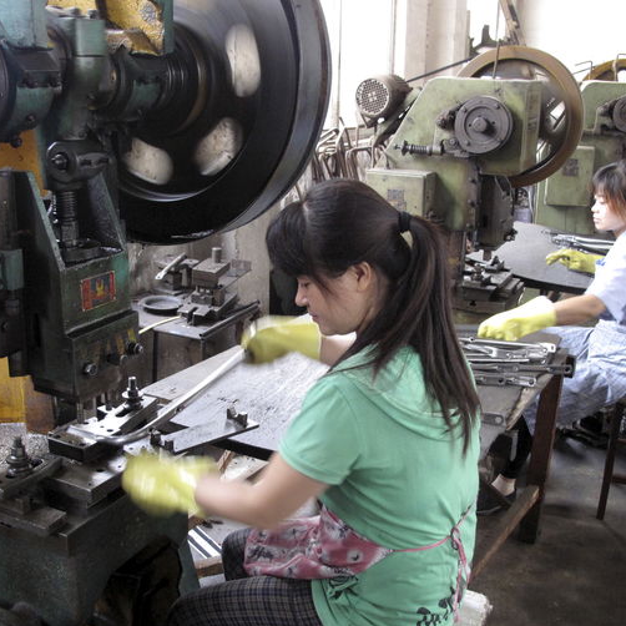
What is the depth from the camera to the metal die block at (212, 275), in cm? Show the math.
Opposite edges: (191, 270), (228, 270)
Real span across the line of sight ~ 12.7 cm
Apparent span = 228 - 191 = 37 px
Focal length ~ 850 px
Depth = focal length * real span / apparent span = 850 * 12.7 / 37 = 291.8 cm
